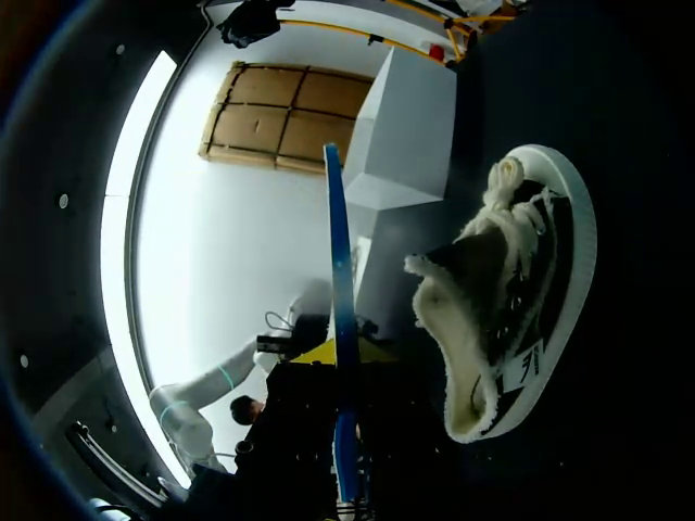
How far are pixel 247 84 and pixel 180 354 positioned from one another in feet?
7.206

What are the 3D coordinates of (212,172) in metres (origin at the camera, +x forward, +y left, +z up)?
(1.318, 0.956, 0.600)

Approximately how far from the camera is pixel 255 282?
1496 millimetres

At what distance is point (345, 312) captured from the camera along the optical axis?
93 millimetres

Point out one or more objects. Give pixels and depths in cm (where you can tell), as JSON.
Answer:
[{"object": "insole", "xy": [338, 283]}, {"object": "sneaker", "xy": [509, 304], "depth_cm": 10.3}]

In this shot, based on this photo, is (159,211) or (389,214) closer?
(389,214)

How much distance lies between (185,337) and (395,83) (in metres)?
2.061

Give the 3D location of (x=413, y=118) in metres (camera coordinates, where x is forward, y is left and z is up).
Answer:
(0.318, -0.104, 0.228)

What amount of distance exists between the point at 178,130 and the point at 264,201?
0.990m

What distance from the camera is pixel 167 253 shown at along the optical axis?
4.408 ft

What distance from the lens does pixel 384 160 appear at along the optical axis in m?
0.321

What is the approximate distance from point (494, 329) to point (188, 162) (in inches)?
73.29

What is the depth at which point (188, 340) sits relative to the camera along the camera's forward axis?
1.461 metres

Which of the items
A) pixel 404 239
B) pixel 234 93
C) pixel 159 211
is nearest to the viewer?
pixel 404 239

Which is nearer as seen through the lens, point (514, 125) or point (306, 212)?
point (514, 125)

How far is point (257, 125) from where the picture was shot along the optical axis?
1223mm

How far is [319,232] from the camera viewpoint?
1504mm

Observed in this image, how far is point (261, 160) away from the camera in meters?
1.275
